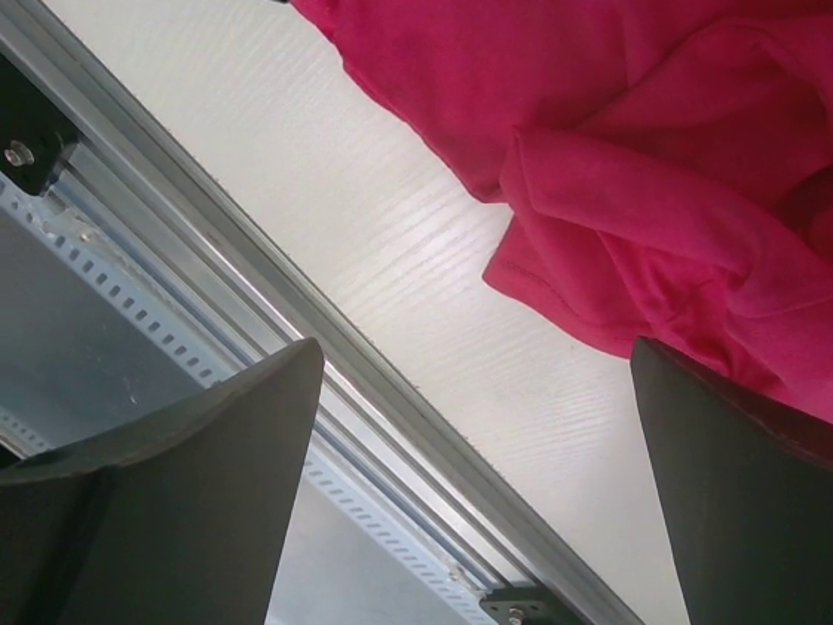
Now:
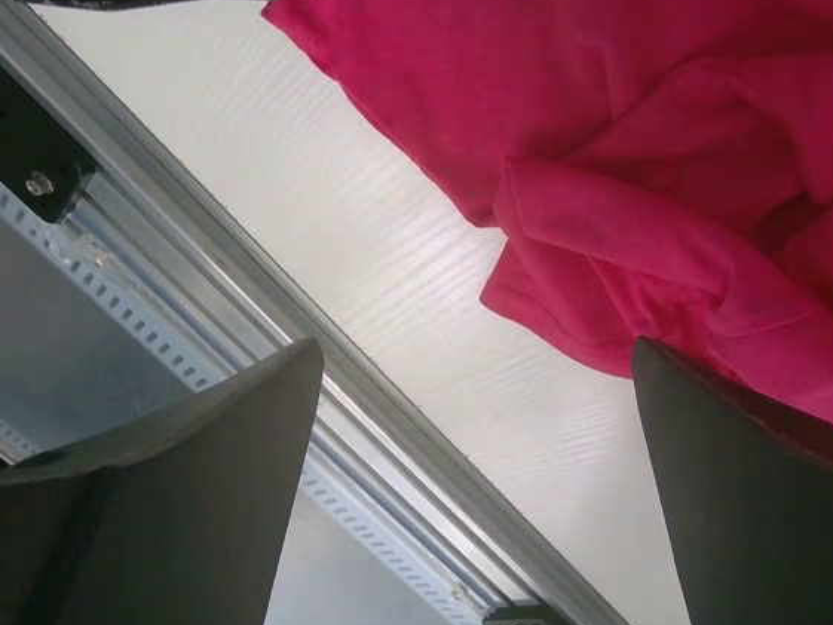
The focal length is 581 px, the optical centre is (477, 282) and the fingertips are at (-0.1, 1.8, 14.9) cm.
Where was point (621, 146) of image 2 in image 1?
[637, 114]
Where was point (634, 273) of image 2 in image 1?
[648, 250]
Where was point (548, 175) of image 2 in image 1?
[558, 146]
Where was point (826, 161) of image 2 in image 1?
out of view
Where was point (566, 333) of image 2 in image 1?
[572, 313]
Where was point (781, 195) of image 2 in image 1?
[810, 166]
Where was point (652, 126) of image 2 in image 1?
[671, 93]
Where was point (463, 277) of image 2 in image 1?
[465, 254]
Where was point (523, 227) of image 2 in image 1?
[531, 202]
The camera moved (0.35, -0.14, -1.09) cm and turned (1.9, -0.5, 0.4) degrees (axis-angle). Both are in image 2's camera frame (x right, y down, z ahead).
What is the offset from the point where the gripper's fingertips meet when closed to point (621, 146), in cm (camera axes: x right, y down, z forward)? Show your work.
Same point in image 1: (637, 114)
Lens distortion: small
Without the rotation = (637, 114) rotated by (-1.9, 0.5, -0.4) degrees = (640, 133)
Disparity in x = 640 − 621 = 19 px
Pixels from centre = 640 − 477 = 163 px
Depth = (focal length × move right − pixels from centre × move ahead) / disparity = (581 × 0.35 − 163 × (-1.09)) / 19 = (203.35 − (-177.67)) / 19 = 381.02 / 19 = 20.1 cm
Right of the camera = (x − centre x) × depth / focal length = (621 − 477) × 20.1 / 581 = 5.0 cm
Down from the camera = (y − centre y) × depth / focal length = (146 − 282) × 20.1 / 581 = -4.7 cm
Offset = (right, down, depth) − fingertips = (5.0, -4.7, 20.1) − (-0.1, 1.8, 14.9) = (5.1, -6.5, 5.2) cm
Between the fingers? no
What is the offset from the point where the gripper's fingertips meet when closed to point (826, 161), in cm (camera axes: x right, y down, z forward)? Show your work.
Same point in image 1: out of view, so can't triangulate
Estimated depth ≈ 16.4 cm
Right of the camera ≈ 10.0 cm
Down from the camera ≈ -3.5 cm
Offset = (right, down, depth) − fingertips = (10.0, -3.5, 16.4) − (-0.1, 1.8, 14.9) = (10.1, -5.3, 1.5) cm
Between the fingers? no
